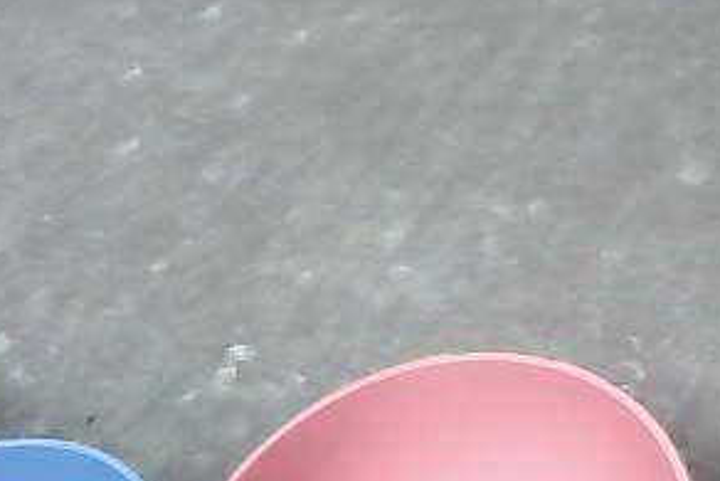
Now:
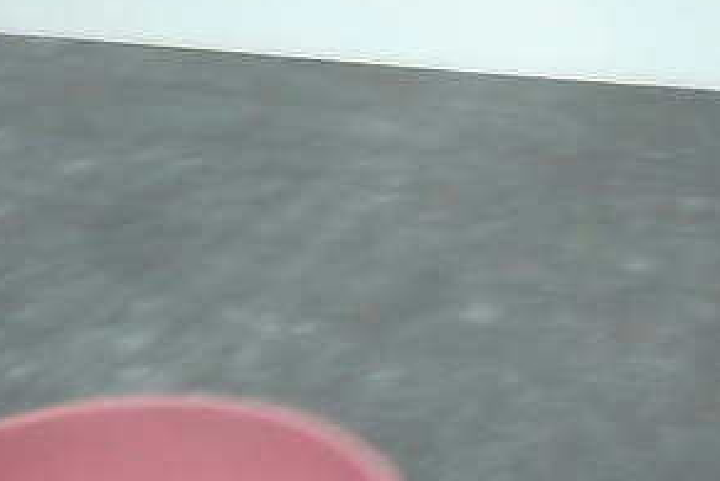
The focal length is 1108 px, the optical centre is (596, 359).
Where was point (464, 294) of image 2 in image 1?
[675, 151]
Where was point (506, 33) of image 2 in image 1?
out of view
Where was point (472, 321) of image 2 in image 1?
[686, 183]
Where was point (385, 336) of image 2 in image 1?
[609, 207]
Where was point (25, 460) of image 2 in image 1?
[360, 411]
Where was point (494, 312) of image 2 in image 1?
[705, 168]
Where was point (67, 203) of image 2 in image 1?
[302, 84]
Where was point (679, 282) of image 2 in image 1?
out of view
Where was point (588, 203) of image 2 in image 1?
out of view
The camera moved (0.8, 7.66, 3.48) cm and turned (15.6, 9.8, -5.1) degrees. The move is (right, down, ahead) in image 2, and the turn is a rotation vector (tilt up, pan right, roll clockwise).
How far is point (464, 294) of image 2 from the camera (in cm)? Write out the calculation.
Match in image 1: (675, 151)
Lens distortion: small
With the camera's turn undone = (675, 151) rotated by (-15.6, -9.8, 5.1) degrees = (489, 455)
Disparity in y = 455 − 294 = 161 px
Pixels from centre = 455 − 359 = 96 px
Depth = (focal length × move down − pixels from centre × move ahead) / disparity = (1108 × 7.66 − 96 × 3.48) / 161 = (8487.28 − 334.08) / 161 = 8153.2 / 161 = 50.6 cm
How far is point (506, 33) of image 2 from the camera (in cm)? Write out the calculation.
Match in image 1: out of view, so can't triangulate
Depth by eye ≈ 77.5 cm
